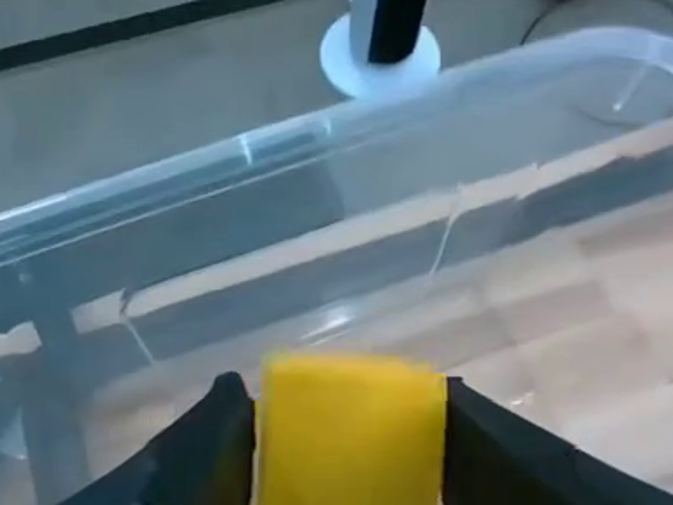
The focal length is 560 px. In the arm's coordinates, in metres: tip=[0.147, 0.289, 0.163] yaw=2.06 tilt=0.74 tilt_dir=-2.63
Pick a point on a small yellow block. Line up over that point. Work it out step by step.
Small yellow block: at (352, 452)
Going straight down, the gripper lands at: (344, 400)
Offset right in the image ≈ 0.000 m
Offset up in the image ≈ -0.013 m
Image right, in the arm's axes = (cos(yaw), sin(yaw)) = (cos(2.06), sin(2.06)) = (-0.470, 0.883)
Image up, in the arm's axes = (-sin(yaw), cos(yaw)) = (-0.883, -0.470)
Move = offset right * image right + offset up * image up = 0.000 * (-0.470, 0.883) + (-0.013) * (-0.883, -0.470) = (0.011, 0.006) m
Target = tip + move = (0.147, 0.289) + (0.011, 0.006) = (0.158, 0.295) m
Distance to move = sqrt(0.011^2 + 0.006^2) = 0.013 m
Lined up before the move (within 0.02 m)? 0.013 < 0.02, so yes
